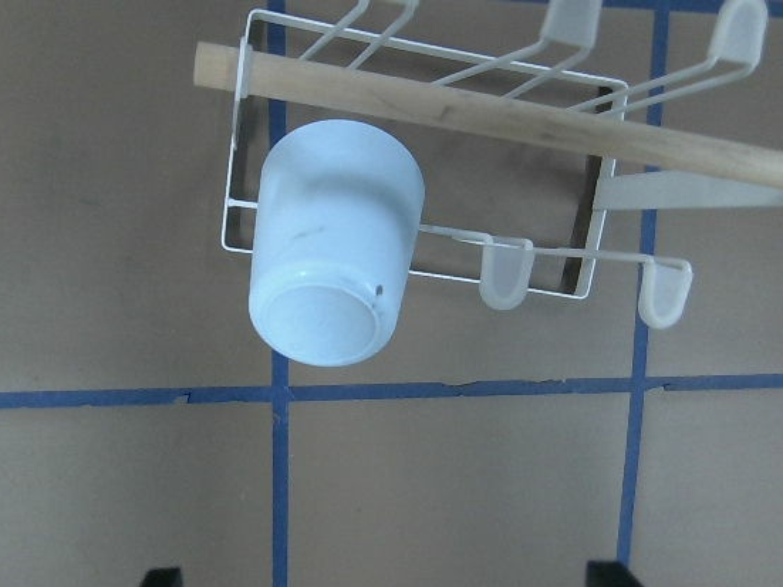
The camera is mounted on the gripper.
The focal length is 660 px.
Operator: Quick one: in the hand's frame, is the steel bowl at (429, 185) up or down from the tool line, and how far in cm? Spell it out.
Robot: Steel bowl not found
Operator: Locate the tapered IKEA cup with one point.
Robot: (333, 243)
